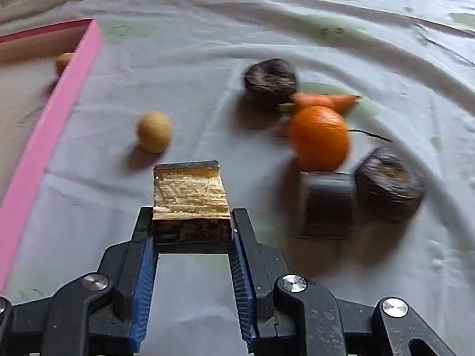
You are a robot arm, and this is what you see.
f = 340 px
Horizontal direction for moving the tan round fruit near column 155, row 127 to the small orange near column 318, row 132? (left/right)
Right.

Is the tan round fruit near column 155, row 127 small enough across to fit between gripper fingers set to 0.048 m? Answer yes or no.
Yes.

